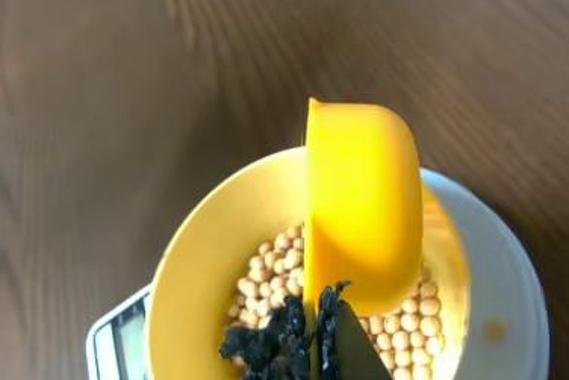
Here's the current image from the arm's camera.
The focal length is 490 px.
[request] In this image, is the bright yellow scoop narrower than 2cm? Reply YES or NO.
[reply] NO
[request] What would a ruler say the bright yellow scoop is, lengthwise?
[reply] The longest measurement of the bright yellow scoop is around 6.0cm.
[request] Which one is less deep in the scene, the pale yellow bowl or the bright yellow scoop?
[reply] Of the two, the pale yellow bowl and the bright yellow scoop, the one nearest the camera is the bright yellow scoop.
